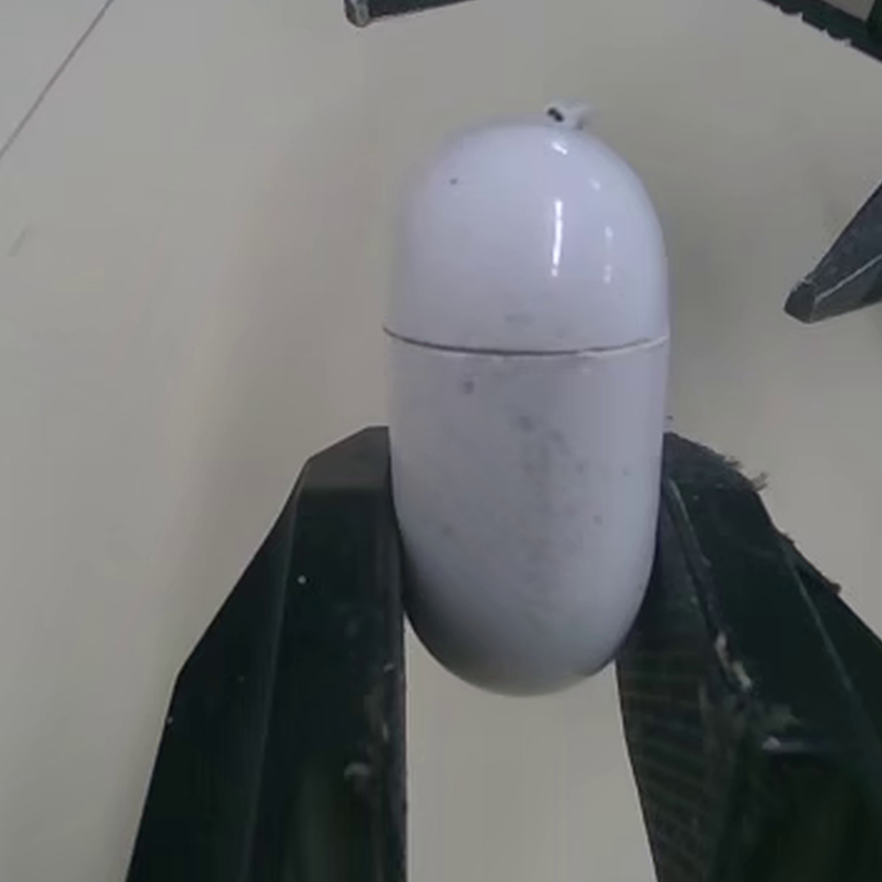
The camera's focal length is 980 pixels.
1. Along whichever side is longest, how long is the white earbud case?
43 mm, roughly.
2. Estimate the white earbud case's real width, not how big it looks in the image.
Close to 20 mm.
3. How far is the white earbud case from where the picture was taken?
66 mm or so.
